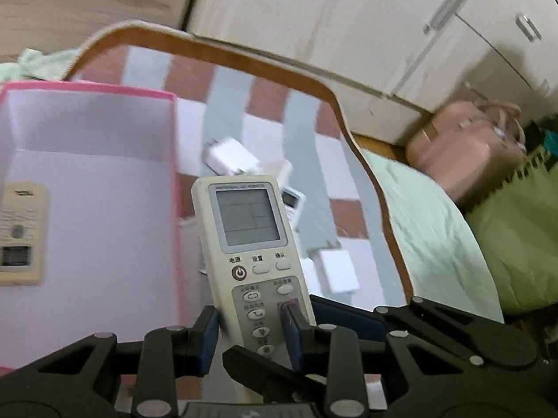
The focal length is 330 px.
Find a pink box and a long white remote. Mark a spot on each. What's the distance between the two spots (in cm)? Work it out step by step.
Pink box: pixel (100, 144), depth ≈ 37.2 cm
Long white remote: pixel (255, 273), depth ≈ 16.3 cm
Offset across the image ≈ 23.1 cm
Depth offset = 37.2 - 16.3 = 20.9 cm
Straight-line distance = √(offset across the image² + depth offset²) = √(23.1² + 20.9²) = 31.2 cm
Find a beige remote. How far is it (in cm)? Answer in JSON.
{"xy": [19, 229], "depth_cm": 28.8}
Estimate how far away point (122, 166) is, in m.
0.393
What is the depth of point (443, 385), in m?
0.060
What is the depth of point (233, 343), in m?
0.150
